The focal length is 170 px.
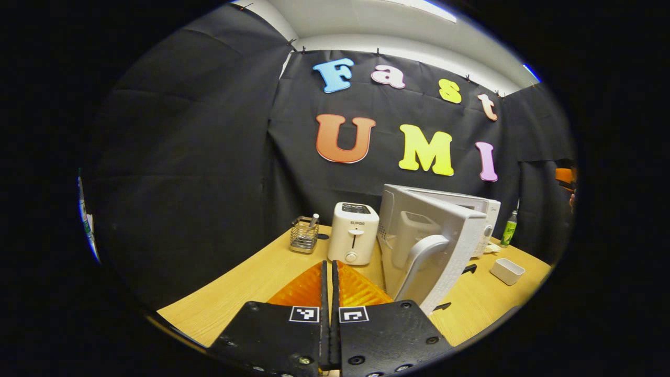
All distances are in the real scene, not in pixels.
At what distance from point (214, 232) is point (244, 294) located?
0.487 m

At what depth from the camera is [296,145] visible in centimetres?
78.8

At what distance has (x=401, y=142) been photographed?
801mm

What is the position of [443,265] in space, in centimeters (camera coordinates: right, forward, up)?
(9.6, 10.9, -7.3)

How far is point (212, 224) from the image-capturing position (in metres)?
0.542

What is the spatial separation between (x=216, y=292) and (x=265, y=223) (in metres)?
0.650

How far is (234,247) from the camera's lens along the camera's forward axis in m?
0.640

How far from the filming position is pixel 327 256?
426 millimetres

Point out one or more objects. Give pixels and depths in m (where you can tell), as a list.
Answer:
- wire basket (304, 235)
- open door (445, 246): 0.116 m
- white toaster (353, 233): 0.367 m

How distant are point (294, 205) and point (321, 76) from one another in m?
0.883

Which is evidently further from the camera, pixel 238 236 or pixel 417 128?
pixel 417 128

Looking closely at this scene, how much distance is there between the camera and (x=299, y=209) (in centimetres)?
83.1

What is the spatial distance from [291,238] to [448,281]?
402 mm

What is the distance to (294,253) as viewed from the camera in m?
0.413

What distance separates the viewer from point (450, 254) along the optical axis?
0.106 metres

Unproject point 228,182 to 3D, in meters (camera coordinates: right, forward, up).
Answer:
(-0.440, 0.602, 0.044)

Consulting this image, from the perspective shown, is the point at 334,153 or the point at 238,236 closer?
the point at 238,236

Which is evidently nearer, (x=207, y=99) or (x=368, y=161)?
(x=207, y=99)
